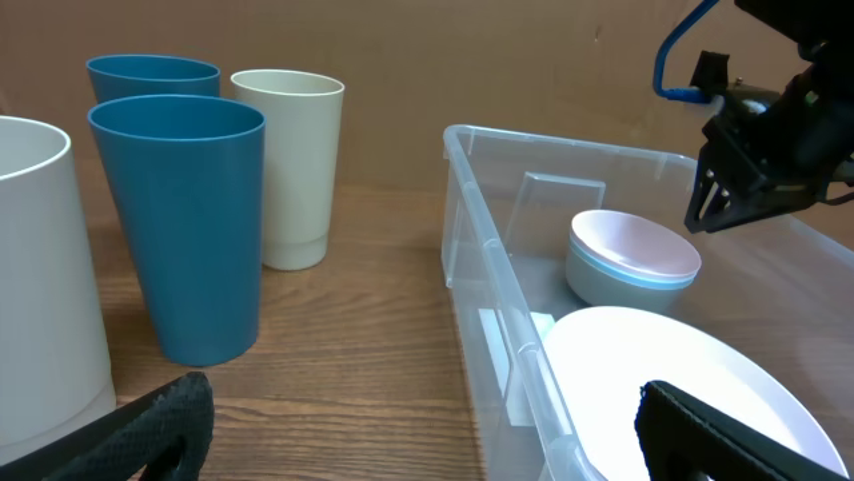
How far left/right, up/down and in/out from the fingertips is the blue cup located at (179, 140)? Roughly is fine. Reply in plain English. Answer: 12 cm left, 2 cm up and 14 cm forward.
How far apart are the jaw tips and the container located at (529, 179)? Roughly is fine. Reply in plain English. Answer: Looks like 39 cm.
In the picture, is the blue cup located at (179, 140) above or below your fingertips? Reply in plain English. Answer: In the picture, the blue cup located at (179, 140) is above the fingertips.
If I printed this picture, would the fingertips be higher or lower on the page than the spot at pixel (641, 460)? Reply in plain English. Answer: The fingertips are higher in the picture.
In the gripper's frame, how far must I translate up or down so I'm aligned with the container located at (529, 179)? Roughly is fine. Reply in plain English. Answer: Move 7 cm down.
